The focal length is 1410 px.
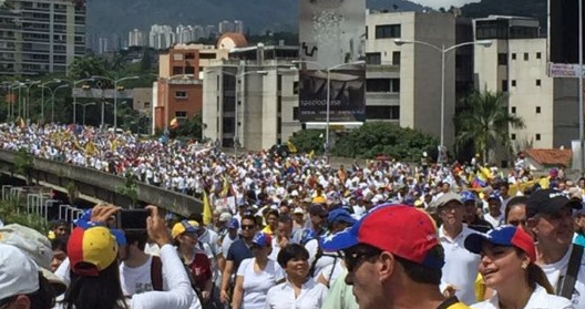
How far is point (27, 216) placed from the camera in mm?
47326

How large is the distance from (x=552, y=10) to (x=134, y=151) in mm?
33067

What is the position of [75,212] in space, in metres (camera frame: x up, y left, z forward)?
(-2.86, 10.71, 69.54)

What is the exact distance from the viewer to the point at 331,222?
41.2 feet

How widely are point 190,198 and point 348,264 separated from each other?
49152mm

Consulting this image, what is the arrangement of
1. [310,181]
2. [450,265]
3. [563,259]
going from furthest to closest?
[310,181] → [450,265] → [563,259]

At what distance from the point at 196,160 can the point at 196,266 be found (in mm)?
49175

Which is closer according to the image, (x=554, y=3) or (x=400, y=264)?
(x=400, y=264)

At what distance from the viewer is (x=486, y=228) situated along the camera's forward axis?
9850mm

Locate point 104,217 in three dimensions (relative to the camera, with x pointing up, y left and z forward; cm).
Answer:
(-34, 100, 753)

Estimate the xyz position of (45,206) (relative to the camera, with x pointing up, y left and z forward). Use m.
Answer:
(-2.91, 13.74, 78.32)

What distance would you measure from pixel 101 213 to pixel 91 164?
70642mm

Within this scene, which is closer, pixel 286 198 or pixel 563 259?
pixel 563 259

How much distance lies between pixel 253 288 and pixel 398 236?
9.10 meters

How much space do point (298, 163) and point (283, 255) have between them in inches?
1766

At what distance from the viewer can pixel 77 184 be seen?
258ft

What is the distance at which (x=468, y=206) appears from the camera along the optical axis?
38.4ft

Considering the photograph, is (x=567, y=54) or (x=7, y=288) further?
(x=567, y=54)

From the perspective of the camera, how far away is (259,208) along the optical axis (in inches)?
953

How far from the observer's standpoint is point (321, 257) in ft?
39.6

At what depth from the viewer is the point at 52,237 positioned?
571 inches

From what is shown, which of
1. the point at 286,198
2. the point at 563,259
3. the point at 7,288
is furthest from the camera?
the point at 286,198

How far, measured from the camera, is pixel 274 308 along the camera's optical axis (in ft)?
36.0
